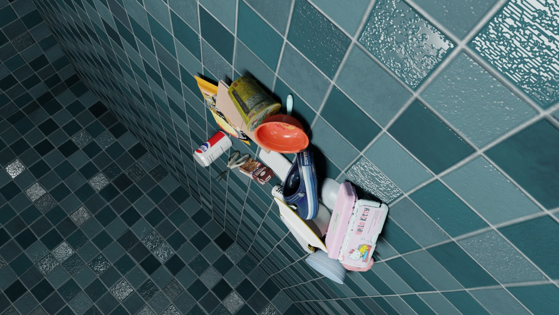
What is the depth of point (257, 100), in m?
0.904
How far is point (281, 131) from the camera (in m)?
0.922
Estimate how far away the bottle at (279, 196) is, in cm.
132.4
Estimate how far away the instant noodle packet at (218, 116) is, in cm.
122.9
